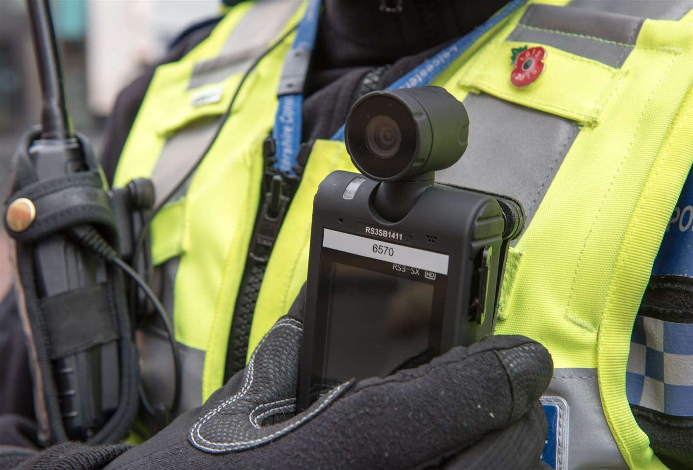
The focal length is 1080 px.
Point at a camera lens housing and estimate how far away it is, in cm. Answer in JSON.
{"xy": [405, 132], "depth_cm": 35.2}
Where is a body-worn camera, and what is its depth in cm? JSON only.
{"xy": [400, 245], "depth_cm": 36.9}
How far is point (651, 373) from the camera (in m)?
0.396
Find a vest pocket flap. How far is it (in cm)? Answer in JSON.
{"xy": [551, 82], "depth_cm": 42.8}
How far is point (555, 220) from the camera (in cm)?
40.0
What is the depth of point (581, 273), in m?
0.390
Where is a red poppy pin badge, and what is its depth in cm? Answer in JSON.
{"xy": [527, 65], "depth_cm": 43.7}
